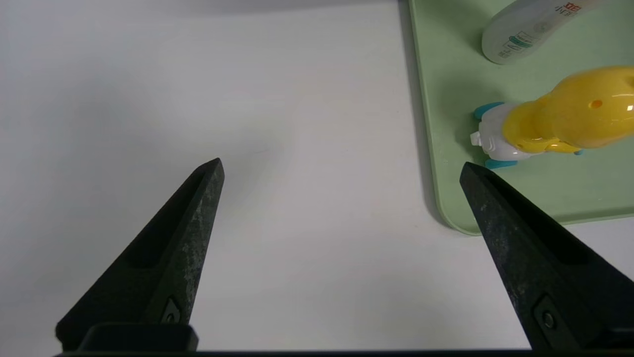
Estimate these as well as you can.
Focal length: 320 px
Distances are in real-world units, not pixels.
How distant is the point at [128, 266] from the point at [119, 88]?
around 0.264 meters
Is the point at [194, 253] nearer to the camera than the point at [70, 173], or the other way round?
the point at [194, 253]
Depth comparison between the point at [128, 266] and the point at [277, 132]: which is farther?
the point at [277, 132]
